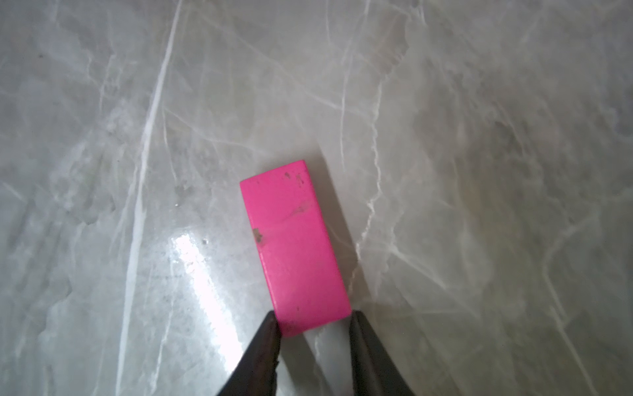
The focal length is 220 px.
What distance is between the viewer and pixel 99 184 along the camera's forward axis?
0.11 m

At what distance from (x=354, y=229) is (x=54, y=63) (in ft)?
0.56

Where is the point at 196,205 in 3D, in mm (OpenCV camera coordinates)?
(-56, 3, 105)

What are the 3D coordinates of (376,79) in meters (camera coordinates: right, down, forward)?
(0.030, -0.053, 0.107)

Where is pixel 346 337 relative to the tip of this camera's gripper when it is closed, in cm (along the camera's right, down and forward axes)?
(1.3, 0.7, 0.3)

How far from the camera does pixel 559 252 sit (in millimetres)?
97

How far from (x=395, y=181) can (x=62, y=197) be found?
0.16 metres

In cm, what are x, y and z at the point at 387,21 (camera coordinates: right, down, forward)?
(3.6, -8.1, 10.9)

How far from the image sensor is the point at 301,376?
0.10 metres

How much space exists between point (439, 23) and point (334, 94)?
6.1cm

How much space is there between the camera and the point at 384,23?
0.11m

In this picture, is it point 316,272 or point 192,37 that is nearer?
point 316,272

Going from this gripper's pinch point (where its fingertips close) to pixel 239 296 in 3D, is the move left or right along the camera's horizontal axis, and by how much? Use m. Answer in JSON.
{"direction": "left", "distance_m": 0.035}

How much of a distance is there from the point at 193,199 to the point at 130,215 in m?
0.03

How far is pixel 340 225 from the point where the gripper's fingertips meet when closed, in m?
0.04

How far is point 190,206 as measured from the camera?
106 mm

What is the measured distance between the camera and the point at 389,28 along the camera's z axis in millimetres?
108

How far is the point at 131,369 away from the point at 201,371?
0.03 metres

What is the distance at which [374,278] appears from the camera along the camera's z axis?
3.92 inches

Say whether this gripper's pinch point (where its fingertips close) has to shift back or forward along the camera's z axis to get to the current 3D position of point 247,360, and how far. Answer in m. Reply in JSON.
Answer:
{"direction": "back", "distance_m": 0.028}

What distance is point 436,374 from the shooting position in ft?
0.31

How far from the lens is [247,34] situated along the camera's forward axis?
11.1 centimetres

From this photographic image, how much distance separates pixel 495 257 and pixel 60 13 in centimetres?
24.4
